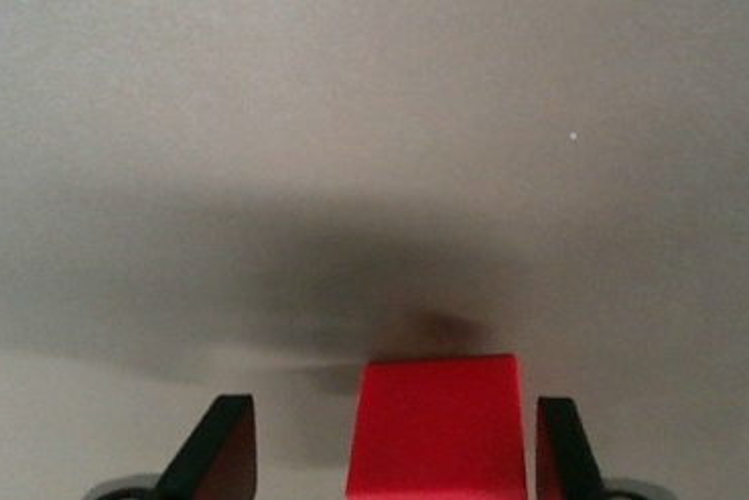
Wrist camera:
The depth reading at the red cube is 14 centimeters.
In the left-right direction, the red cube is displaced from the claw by 1 centimeter right.
